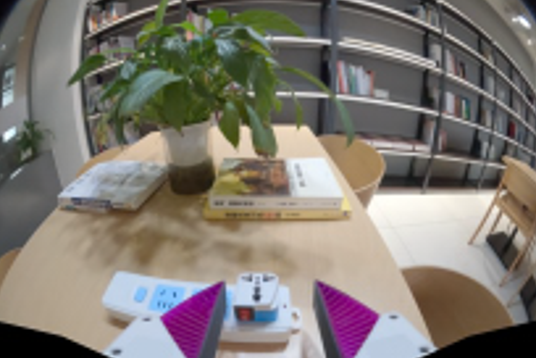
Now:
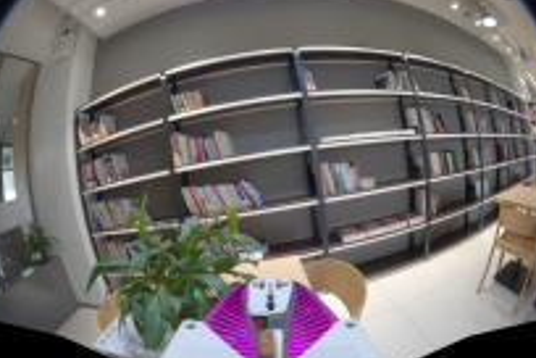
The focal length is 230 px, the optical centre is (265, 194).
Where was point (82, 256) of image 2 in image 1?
[74, 144]
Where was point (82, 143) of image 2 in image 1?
[90, 30]
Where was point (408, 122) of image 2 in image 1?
[431, 55]
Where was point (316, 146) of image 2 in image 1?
[336, 43]
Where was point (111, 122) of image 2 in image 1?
[124, 8]
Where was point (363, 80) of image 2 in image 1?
[393, 5]
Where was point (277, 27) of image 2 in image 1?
out of view
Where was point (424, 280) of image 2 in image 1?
[419, 210]
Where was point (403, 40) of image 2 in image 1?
out of view
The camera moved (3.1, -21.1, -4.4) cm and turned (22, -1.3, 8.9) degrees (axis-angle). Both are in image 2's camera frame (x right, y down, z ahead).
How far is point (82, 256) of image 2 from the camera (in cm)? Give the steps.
Match in image 1: (74, 144)
Lens distortion: too large to triangulate
Depth by eye ≈ 164.3 cm
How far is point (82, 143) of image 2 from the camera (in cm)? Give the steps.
Match in image 1: (90, 30)
Lens distortion: too large to triangulate
Depth by eye ≈ 165.7 cm
